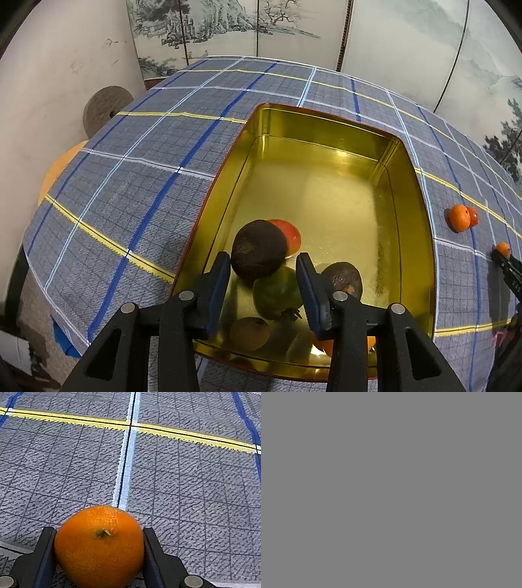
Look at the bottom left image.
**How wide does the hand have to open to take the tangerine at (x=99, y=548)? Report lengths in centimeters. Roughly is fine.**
Close to 4 centimeters.

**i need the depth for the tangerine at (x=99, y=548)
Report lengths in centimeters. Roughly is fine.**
About 9 centimeters from the camera.

